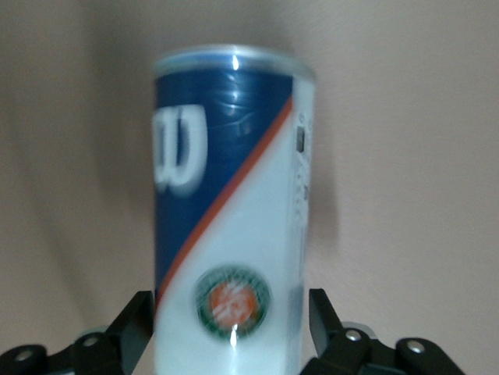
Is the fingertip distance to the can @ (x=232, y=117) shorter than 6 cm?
no
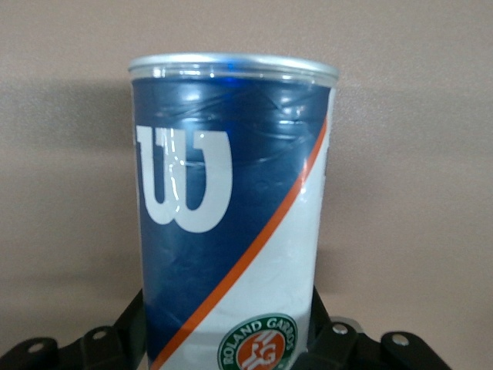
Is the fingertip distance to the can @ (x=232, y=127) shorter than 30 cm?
yes
